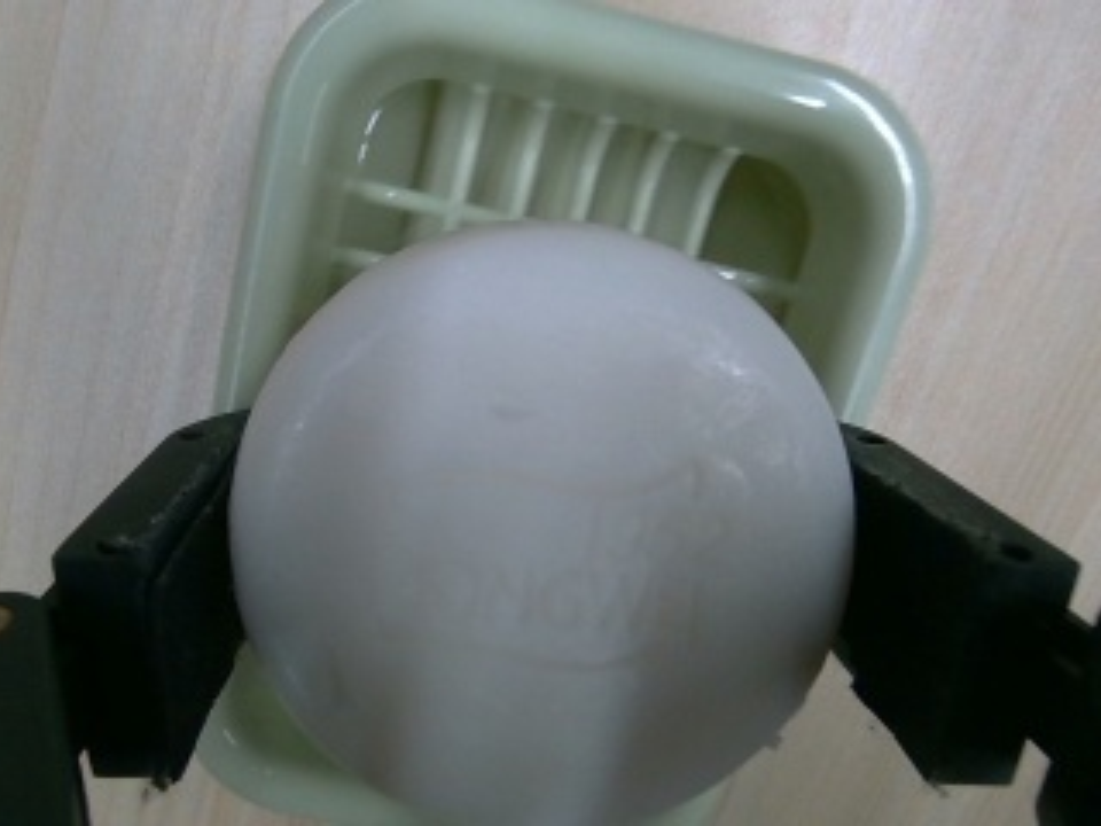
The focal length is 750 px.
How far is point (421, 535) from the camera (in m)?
0.07
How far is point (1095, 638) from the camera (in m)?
0.06
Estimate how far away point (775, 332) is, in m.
0.07
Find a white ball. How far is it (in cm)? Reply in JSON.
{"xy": [541, 507], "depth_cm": 7.0}
